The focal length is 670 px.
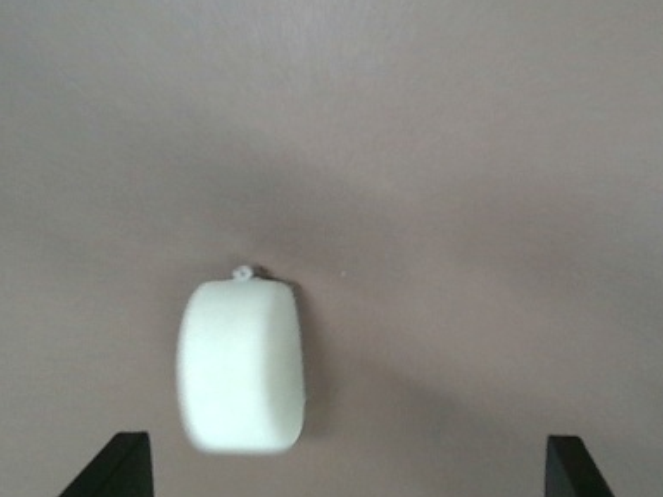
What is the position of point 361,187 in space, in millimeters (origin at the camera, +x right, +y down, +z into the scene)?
(11, -22, 243)

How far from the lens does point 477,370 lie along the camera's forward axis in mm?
248

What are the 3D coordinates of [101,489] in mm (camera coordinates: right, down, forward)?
(-43, 45, 130)

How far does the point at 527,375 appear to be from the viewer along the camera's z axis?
0.24 meters

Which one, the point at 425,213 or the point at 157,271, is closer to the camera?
the point at 425,213

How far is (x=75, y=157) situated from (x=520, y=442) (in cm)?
20.2

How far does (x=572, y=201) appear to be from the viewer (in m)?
0.23

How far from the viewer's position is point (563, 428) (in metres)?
0.25

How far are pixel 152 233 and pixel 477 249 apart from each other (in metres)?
0.12

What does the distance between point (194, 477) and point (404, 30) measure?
196 mm

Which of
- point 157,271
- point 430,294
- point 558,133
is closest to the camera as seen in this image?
point 558,133

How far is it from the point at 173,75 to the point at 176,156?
0.03 m

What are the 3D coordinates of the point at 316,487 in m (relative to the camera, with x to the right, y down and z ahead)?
(-0.005, 0.096, 0.273)

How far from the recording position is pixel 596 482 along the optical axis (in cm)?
12.4

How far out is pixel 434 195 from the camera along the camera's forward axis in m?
0.24

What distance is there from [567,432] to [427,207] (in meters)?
0.10

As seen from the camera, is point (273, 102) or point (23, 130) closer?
point (273, 102)

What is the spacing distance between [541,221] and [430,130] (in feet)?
0.17

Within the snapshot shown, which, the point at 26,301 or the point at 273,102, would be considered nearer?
the point at 273,102

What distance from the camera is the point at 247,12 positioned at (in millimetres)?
238

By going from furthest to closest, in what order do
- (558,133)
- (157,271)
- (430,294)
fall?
(157,271) > (430,294) > (558,133)

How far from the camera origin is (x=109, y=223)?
267mm

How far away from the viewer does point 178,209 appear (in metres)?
0.26
